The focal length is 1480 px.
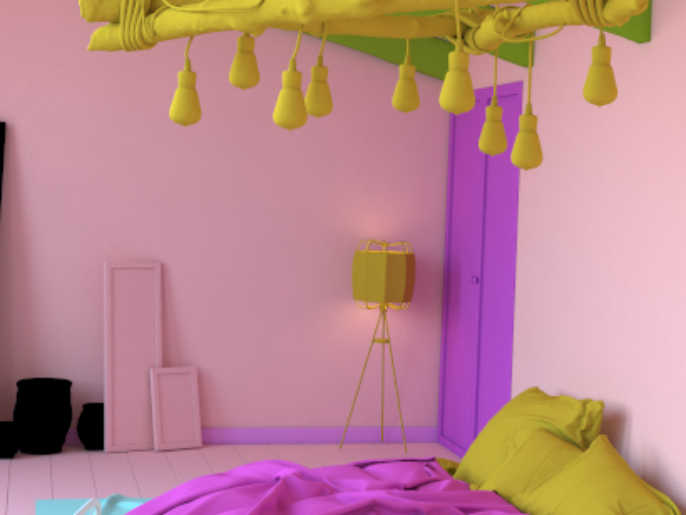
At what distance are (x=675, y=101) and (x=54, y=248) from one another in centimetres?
500

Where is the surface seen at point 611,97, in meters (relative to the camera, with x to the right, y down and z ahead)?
(0.78, -0.46, 4.23)

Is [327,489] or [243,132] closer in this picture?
[327,489]

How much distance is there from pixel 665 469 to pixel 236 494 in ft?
6.66

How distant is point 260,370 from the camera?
1079cm

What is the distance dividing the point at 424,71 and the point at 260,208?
1.55 meters

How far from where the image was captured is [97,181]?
10.5 meters

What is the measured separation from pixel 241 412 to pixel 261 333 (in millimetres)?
571

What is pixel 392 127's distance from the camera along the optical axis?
35.7ft

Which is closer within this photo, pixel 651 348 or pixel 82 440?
pixel 651 348

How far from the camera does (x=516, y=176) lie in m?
9.39

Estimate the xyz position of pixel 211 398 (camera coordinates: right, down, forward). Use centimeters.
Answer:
(-92, 99, 1073)

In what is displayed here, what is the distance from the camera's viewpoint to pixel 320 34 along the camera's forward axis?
5.05m

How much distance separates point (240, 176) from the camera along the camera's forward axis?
35.0 ft

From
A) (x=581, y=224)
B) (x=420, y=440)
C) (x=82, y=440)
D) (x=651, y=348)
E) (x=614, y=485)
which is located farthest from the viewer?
(x=420, y=440)

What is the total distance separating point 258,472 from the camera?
757 cm

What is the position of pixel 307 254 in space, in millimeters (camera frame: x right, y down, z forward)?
(-256, -23, 10809)

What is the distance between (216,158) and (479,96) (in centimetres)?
193

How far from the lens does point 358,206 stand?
10.9 meters

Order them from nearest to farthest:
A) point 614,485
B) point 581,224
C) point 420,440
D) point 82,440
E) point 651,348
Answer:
point 614,485 < point 651,348 < point 581,224 < point 82,440 < point 420,440

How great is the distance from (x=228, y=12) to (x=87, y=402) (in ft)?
21.3

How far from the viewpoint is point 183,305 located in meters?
10.6

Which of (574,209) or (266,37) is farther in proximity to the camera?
(266,37)
